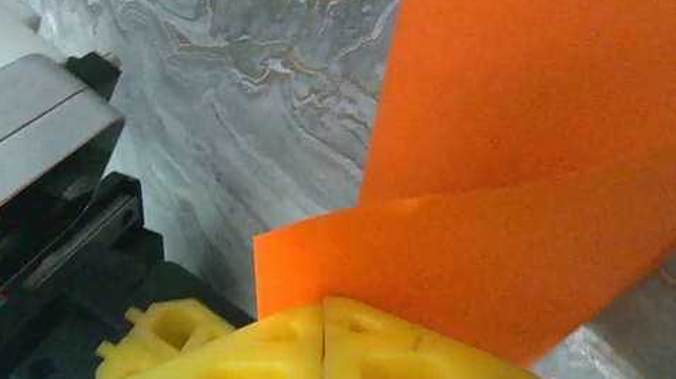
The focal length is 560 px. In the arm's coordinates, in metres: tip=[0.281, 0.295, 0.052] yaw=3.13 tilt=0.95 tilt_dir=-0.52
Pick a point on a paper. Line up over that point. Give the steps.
Paper: at (574, 60)
Spot straight below the gripper: (450, 283)
Error right in the image ≈ 0.027 m
Error up in the image ≈ 0.044 m
Image right, in the arm's axes = (cos(yaw), sin(yaw)) = (cos(3.13), sin(3.13)) = (-1.000, 0.012)
Image up, in the arm's axes = (-sin(yaw), cos(yaw)) = (-0.012, -1.000)
Move = error right · image right + error up · image up = 0.027 · (-1.000, 0.012) + 0.044 · (-0.012, -1.000) = (-0.028, -0.044) m
New position = tip + move = (0.281, 0.295) + (-0.028, -0.044) = (0.253, 0.251) m
Distance to move = √((-0.028)² + (-0.044)²) = 0.052 m
Already lined up (within 0.02 m)? 0.052 ≥ 0.02, so no
